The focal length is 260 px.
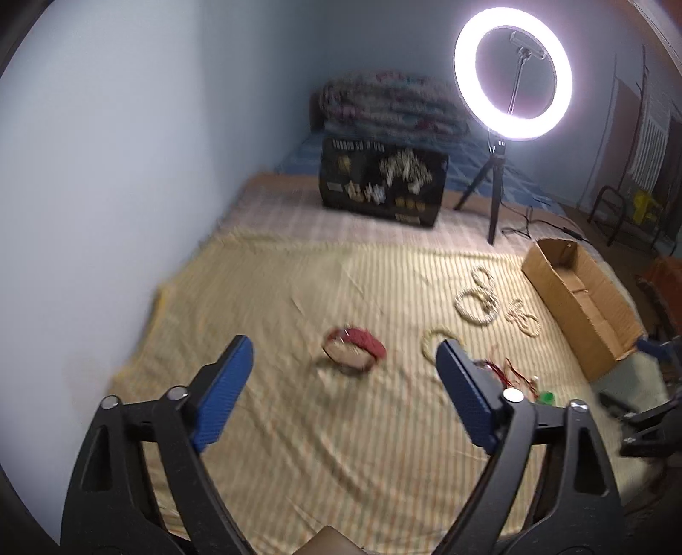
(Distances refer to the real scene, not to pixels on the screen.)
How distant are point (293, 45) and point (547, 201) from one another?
1.056 meters

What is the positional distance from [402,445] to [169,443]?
22.7 cm

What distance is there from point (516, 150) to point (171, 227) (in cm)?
202.1

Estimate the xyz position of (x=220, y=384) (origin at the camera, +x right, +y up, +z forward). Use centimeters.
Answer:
(-4.1, -3.9, 7.6)

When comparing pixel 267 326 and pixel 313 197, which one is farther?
pixel 313 197

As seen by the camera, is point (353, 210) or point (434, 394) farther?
point (353, 210)

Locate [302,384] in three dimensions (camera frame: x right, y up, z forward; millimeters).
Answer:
(-41, -119, 251)

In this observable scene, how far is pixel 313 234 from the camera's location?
1.459 feet

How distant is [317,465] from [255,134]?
665 mm

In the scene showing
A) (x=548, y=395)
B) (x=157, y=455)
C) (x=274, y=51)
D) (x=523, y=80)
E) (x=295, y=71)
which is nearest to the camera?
(x=157, y=455)

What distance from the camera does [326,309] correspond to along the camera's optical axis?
326 millimetres

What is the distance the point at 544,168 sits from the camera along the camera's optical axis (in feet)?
4.765

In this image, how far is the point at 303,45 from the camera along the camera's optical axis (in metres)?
0.726

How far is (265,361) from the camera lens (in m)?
0.267

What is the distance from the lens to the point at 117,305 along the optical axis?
0.760 ft

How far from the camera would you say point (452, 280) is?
0.376 metres

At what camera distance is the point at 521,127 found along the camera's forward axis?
1.157 feet
